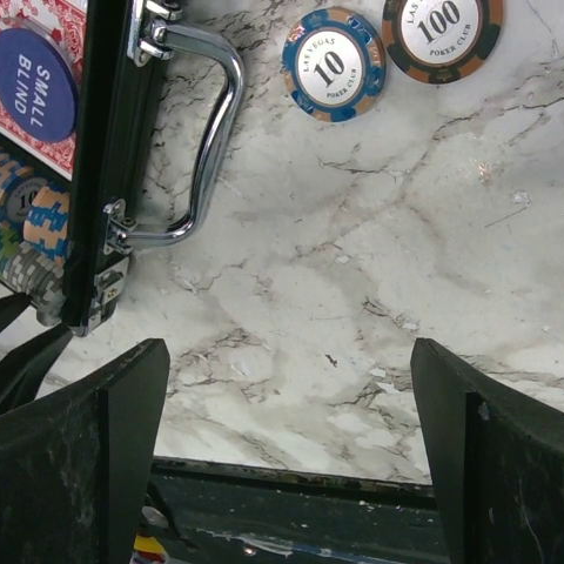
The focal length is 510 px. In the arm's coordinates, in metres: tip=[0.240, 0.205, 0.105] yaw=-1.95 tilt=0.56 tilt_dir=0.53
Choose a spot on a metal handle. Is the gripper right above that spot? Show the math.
Metal handle: at (173, 35)
Spot straight below the gripper: (394, 227)
Error right in the picture ≈ -0.079 m
Error up in the picture ≈ 0.076 m
Picture right, in the arm's axes = (cos(yaw), sin(yaw)) = (cos(-1.95), sin(-1.95)) = (-0.370, -0.929)
Picture up, in the arm's axes = (-sin(yaw), cos(yaw)) = (0.929, -0.370)
Move = error right · picture right + error up · picture up = -0.079 · (-0.370, -0.929) + 0.076 · (0.929, -0.370) = (0.100, 0.045) m
New position = tip + move = (0.240, 0.205) + (0.100, 0.045) = (0.340, 0.250) m
Length of the move = √(0.100² + 0.045²) = 0.110 m
Lined up (within 0.02 m)? 0.110 ≥ 0.02, so no
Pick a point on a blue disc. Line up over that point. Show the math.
Blue disc: at (34, 88)
Spot straight below the gripper: (394, 227)
Error right in the picture ≈ -0.152 m
Error up in the picture ≈ 0.055 m
Picture right, in the arm's axes = (cos(yaw), sin(yaw)) = (cos(-1.95), sin(-1.95)) = (-0.370, -0.929)
Picture up, in the arm's axes = (-sin(yaw), cos(yaw)) = (0.929, -0.370)
Move = error right · picture right + error up · picture up = -0.152 · (-0.370, -0.929) + 0.055 · (0.929, -0.370) = (0.107, 0.121) m
New position = tip + move = (0.240, 0.205) + (0.107, 0.121) = (0.347, 0.326) m
Length of the move = √(0.107² + 0.121²) = 0.162 m
Lined up before the move (within 0.02 m)? 0.162 ≥ 0.02, so no
